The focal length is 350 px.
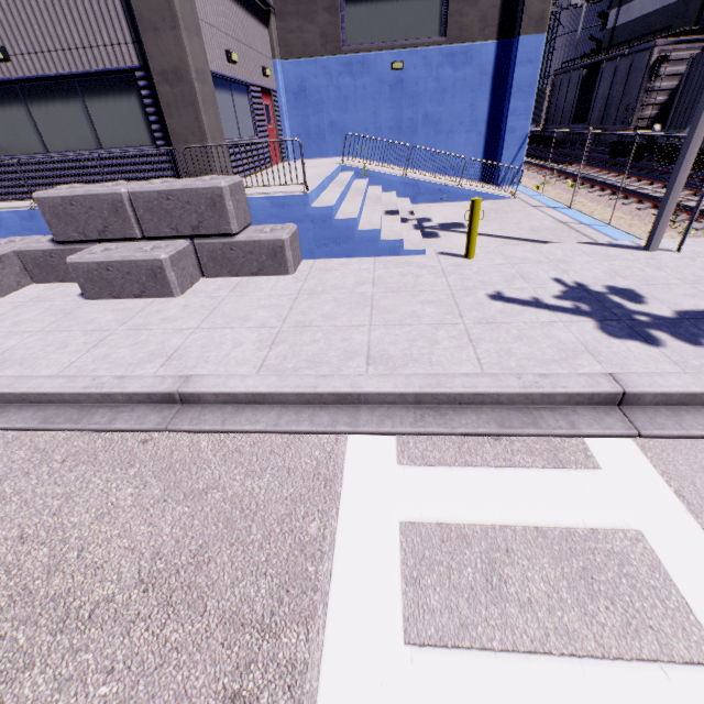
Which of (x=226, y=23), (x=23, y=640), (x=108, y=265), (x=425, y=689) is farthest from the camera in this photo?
(x=226, y=23)

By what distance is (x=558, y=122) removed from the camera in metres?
24.0

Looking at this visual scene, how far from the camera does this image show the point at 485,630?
2283 millimetres

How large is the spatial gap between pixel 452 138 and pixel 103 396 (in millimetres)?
16275

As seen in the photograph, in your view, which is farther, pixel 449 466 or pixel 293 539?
pixel 449 466

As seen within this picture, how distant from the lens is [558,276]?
6426 mm

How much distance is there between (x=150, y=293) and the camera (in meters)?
6.71

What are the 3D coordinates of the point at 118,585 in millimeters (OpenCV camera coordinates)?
(-1764, 1764, 2656)

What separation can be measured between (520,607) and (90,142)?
40.3 feet

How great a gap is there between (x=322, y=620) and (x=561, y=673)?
147 cm

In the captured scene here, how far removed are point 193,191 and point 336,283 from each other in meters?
3.16

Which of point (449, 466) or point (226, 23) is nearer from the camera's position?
point (449, 466)

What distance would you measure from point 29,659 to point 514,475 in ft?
12.6

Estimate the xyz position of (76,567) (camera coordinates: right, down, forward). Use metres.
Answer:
(-2.19, 1.71, 2.79)

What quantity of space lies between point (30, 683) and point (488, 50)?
19.1 metres

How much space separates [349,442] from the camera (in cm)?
371

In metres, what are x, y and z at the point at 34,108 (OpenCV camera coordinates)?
(-7.71, -5.92, 8.55)

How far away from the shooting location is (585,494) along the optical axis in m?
3.05

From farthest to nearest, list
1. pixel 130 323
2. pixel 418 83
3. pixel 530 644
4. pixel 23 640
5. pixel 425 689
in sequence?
1. pixel 418 83
2. pixel 130 323
3. pixel 23 640
4. pixel 530 644
5. pixel 425 689

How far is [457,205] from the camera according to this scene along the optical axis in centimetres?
1277

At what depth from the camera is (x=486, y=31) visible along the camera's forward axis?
13.2m

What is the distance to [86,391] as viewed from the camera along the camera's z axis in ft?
14.2

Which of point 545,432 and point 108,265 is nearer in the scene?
point 545,432
